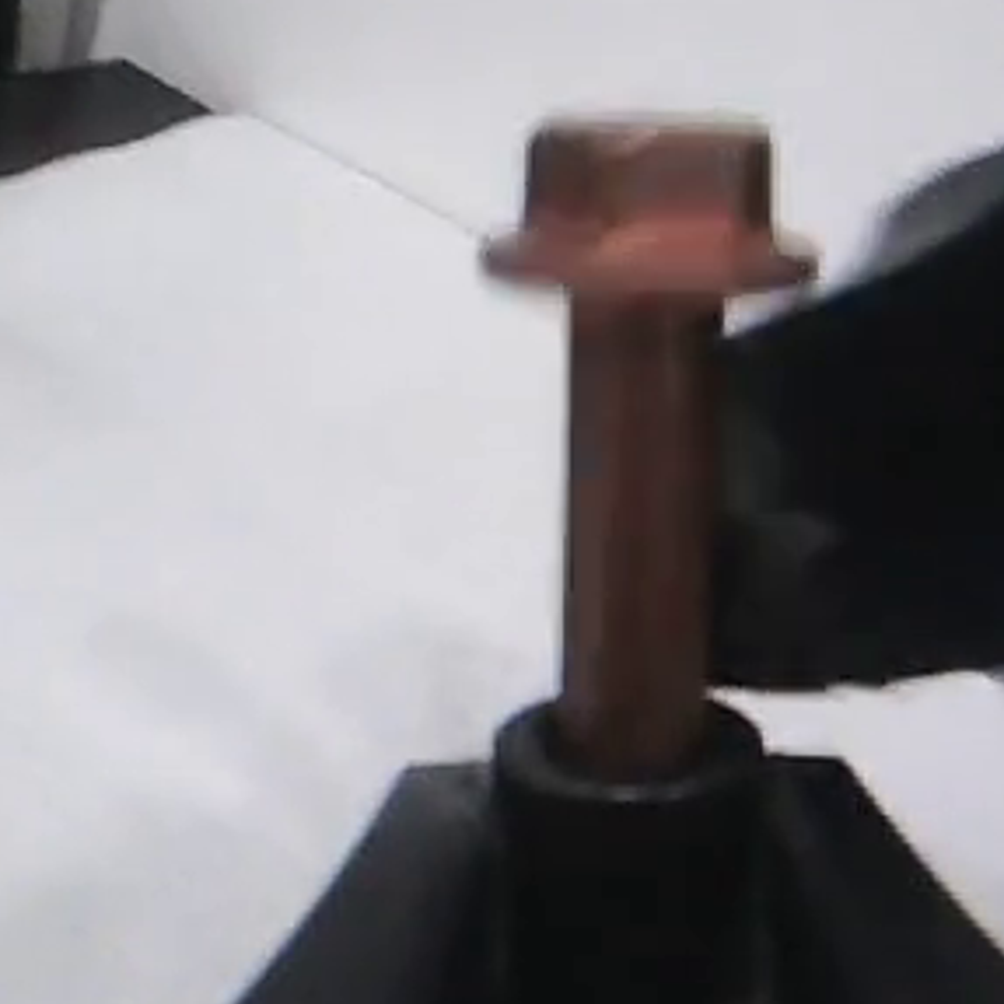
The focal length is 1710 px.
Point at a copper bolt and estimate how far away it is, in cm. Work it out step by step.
Pixel: (638, 446)
Edge pixels: (627, 122), (708, 665)
Size in the image = √((708 − 627)² + (665 − 122)²) = 549 px
Physical size ≈ 3.5 cm
Distance from the camera = focal length × physical size ÷ size in the image = 1710 × 3.5 ÷ 549 = 10.9 cm
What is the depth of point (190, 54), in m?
0.853
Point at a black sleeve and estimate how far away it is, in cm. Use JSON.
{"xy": [624, 988], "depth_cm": 10.4}
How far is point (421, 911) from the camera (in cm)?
9.3
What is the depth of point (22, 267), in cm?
69.2
